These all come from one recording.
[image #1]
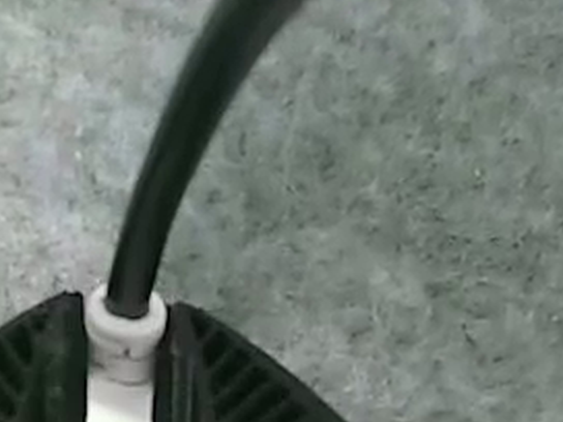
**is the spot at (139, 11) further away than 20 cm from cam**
No

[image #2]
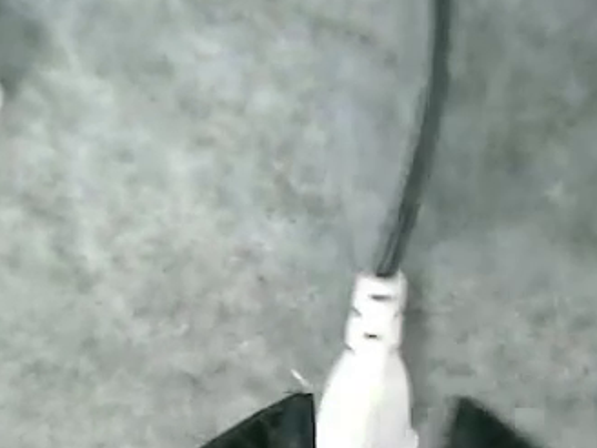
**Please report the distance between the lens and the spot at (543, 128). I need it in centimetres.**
13.9 cm, roughly.

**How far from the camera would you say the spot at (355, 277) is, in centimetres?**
Looks like 15.3 cm.

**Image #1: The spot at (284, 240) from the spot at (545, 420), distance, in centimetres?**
Close to 5.8 cm.

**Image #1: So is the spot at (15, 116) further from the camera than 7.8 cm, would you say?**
Yes

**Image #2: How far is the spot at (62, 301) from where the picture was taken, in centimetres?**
16.2 cm, roughly.

